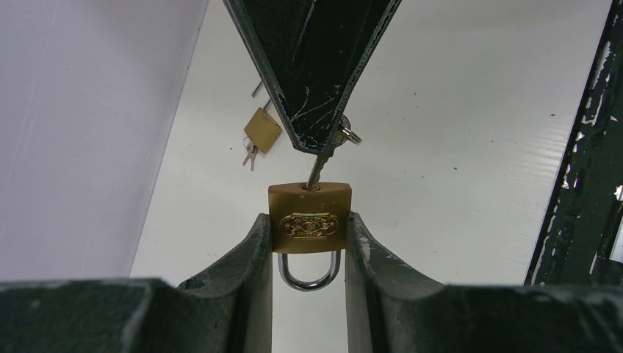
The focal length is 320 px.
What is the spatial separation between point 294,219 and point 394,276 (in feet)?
0.22

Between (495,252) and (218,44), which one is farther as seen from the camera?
(218,44)

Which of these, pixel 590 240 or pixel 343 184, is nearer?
pixel 343 184

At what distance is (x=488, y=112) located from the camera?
35.6 centimetres

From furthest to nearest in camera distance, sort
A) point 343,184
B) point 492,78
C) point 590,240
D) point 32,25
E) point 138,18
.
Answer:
point 138,18 > point 32,25 > point 492,78 > point 590,240 > point 343,184

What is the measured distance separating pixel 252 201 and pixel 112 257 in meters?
0.41

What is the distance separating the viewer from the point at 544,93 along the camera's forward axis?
329 millimetres

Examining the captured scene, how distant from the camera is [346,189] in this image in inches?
5.44

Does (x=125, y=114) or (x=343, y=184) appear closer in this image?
(x=343, y=184)

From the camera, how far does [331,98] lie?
11.5cm

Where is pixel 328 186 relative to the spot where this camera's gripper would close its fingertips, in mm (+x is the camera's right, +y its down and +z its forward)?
(7, -15, -6)

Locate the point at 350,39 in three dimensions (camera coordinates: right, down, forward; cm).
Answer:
(1.1, -4.6, 10.5)

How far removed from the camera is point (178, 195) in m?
0.66

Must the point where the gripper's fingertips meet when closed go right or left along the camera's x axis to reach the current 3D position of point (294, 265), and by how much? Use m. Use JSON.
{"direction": "left", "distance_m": 0.030}

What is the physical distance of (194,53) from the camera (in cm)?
70.9

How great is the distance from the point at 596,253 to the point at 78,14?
0.82 metres

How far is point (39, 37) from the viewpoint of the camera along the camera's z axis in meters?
0.53

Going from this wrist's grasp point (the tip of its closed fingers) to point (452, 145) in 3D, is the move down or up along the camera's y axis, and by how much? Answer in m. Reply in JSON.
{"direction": "up", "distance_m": 0.056}

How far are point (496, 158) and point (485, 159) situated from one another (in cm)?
1.1

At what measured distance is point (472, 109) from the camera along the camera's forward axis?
366mm

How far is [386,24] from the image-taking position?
0.11 m

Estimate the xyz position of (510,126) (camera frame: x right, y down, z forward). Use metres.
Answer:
(0.210, -0.055, 0.342)

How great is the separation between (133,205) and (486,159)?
0.71 m

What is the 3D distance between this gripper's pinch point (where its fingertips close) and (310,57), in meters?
0.07

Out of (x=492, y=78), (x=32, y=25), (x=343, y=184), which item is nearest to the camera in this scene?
(x=343, y=184)

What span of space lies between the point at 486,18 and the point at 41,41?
27.06 inches

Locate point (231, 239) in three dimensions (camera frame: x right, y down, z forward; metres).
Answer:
(-0.147, 0.107, 0.552)
